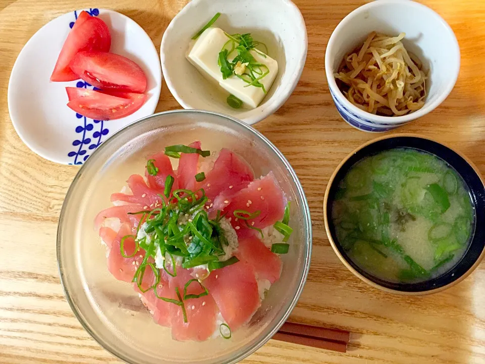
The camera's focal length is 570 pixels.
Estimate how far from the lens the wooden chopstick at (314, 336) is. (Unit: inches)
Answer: 17.3 in.
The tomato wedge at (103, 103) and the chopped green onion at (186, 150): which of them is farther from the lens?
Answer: The tomato wedge.
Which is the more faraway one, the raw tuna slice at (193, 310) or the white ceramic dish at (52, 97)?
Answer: The white ceramic dish.
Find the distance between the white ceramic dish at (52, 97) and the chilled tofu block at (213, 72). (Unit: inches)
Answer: 5.9 in.
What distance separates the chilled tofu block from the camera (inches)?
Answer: 17.5 in.
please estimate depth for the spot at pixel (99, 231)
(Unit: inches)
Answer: 16.7 in.
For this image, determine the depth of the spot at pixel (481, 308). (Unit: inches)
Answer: 17.1 in.
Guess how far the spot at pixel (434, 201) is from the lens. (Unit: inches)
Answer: 16.8 in.
